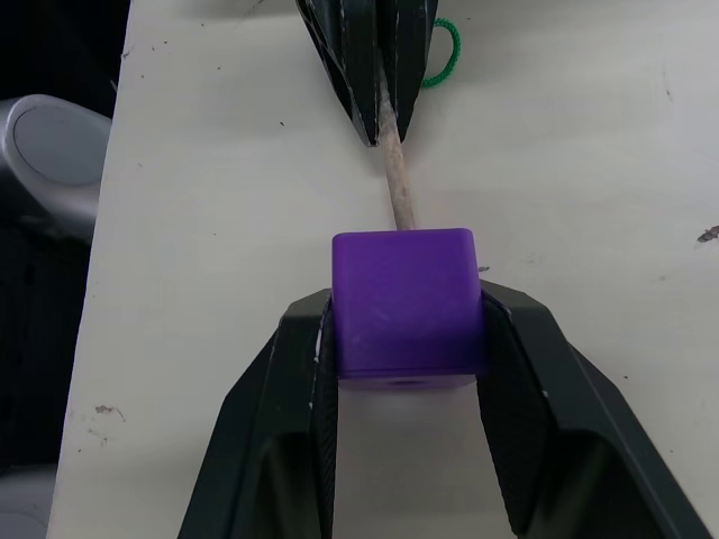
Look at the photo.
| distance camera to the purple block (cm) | 8.0 |
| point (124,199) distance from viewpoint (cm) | 12.0 |
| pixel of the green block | not in this picture |
